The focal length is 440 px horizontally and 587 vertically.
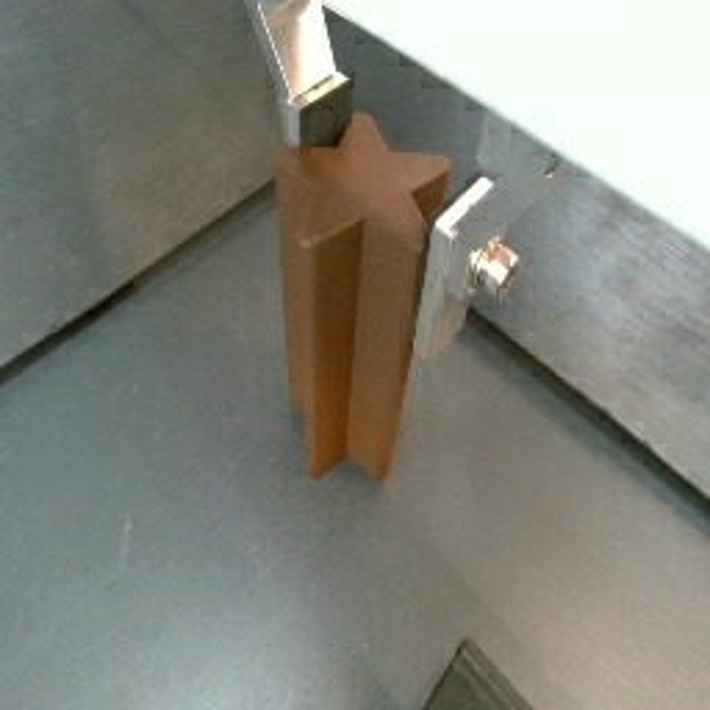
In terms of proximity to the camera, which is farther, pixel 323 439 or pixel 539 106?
pixel 323 439

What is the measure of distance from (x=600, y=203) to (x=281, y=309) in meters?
0.166

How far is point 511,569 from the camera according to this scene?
17.8cm

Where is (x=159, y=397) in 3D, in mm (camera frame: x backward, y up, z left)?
(-207, -14, 90)

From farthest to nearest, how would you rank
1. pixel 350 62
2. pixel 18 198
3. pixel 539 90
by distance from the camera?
pixel 350 62 > pixel 18 198 > pixel 539 90

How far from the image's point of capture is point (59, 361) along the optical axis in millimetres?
213

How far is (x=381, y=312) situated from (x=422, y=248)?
23 millimetres

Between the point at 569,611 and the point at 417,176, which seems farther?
the point at 569,611

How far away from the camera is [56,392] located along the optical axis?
0.673ft

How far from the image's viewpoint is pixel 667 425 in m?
0.194

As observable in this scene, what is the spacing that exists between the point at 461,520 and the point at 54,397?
19.2cm

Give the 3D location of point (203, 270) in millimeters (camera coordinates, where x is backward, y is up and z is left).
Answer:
(-251, 38, 83)

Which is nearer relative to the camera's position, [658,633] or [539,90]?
[539,90]

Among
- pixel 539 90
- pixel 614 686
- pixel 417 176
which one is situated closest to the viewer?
pixel 539 90

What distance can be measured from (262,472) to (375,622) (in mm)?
67

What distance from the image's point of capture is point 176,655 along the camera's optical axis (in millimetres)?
155

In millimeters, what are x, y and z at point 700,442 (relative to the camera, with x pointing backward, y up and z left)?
(-189, -28, -155)

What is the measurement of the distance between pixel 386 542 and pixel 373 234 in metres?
0.102

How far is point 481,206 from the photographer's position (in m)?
0.102

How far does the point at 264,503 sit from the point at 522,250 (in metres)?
0.158

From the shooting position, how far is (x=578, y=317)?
211 mm

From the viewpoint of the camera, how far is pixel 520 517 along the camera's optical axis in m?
0.190

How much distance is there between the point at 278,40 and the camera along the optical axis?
0.125 m
